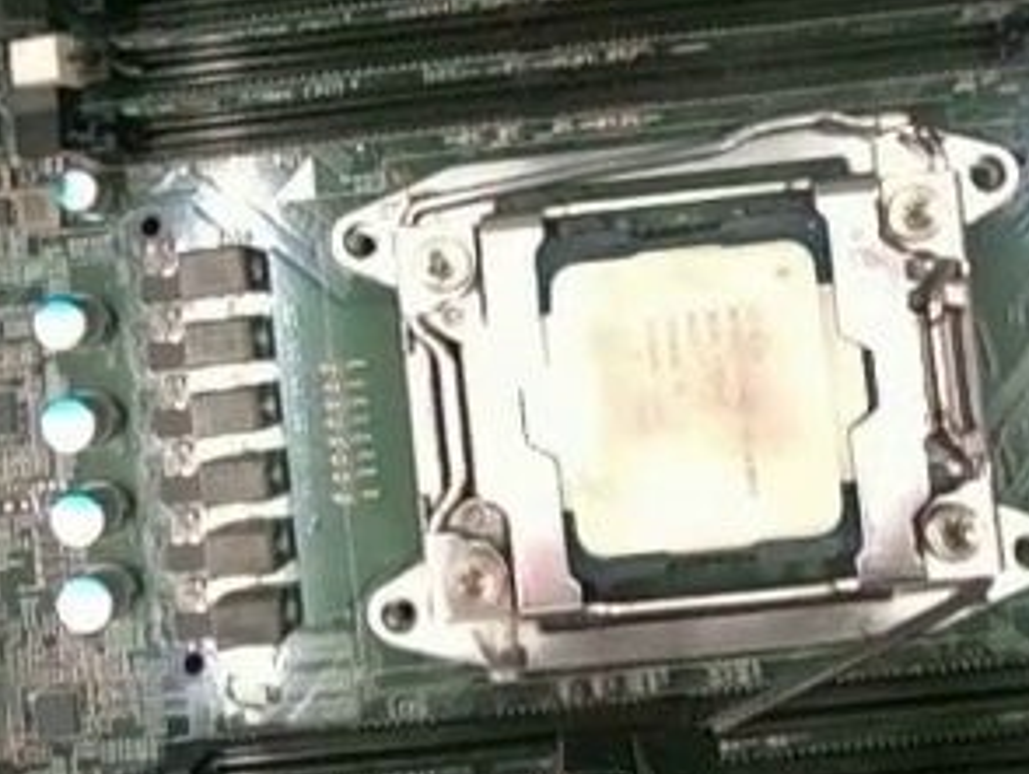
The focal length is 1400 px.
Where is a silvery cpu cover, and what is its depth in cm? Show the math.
Pixel: (908, 379)
Opposite edges: (415, 434), (974, 362)
Size in pixels = sqrt((974 - 415)^2 + (434 - 362)^2) = 564 px
Actual size: about 8.2 cm
Depth = focal length * actual size / size in pixels = 1400 * 8.2 / 564 = 20.4 cm
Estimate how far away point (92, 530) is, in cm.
20.2
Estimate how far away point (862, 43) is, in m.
0.206
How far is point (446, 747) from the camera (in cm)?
20.5
